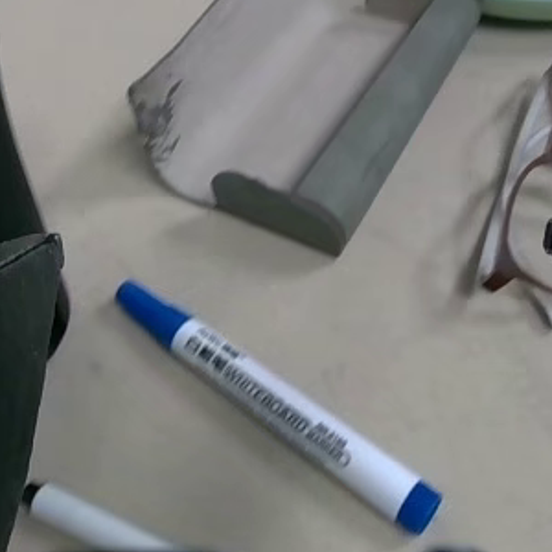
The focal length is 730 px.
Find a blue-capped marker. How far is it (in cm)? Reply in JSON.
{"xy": [345, 453], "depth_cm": 20.3}
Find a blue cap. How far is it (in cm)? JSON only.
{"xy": [161, 319], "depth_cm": 23.6}
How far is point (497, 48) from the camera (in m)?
0.321
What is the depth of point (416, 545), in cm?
19.1
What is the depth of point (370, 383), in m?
0.223
